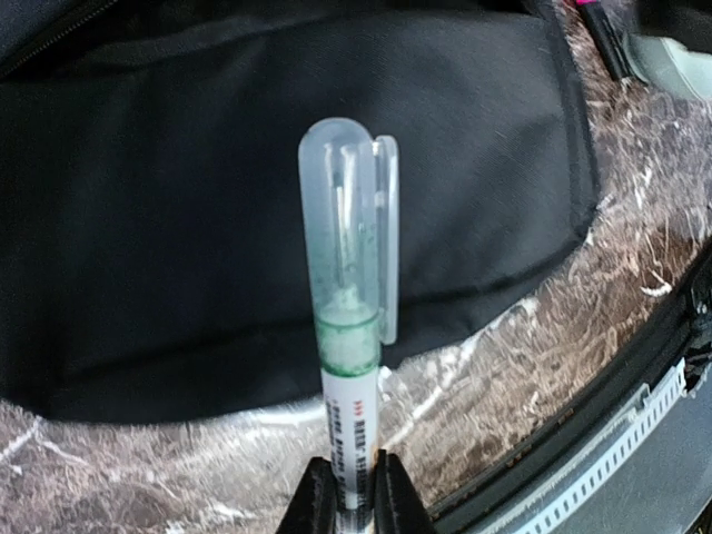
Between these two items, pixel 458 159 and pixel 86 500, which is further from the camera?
pixel 86 500

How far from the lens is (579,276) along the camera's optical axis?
0.24m

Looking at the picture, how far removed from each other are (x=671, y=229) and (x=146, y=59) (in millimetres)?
411

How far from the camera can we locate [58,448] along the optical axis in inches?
6.83

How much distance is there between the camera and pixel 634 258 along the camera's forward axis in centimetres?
25.4

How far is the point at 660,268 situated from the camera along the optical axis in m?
0.26

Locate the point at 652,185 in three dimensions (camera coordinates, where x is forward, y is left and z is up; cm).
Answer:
(25.6, -27.1, 7.3)

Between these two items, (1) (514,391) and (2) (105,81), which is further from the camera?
(1) (514,391)

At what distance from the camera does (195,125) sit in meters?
0.12

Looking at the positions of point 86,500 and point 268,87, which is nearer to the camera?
point 268,87

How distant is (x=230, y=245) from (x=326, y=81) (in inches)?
2.63

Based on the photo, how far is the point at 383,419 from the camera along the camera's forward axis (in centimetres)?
21.5

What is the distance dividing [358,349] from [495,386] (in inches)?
7.90

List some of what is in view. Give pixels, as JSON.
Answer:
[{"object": "white pen", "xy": [347, 335]}]

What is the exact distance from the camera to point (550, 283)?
234 millimetres

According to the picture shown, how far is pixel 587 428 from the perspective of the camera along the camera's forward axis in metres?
0.25

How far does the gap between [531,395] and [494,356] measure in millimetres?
49

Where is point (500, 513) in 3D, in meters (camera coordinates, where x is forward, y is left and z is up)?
(0.240, -0.121, -0.192)
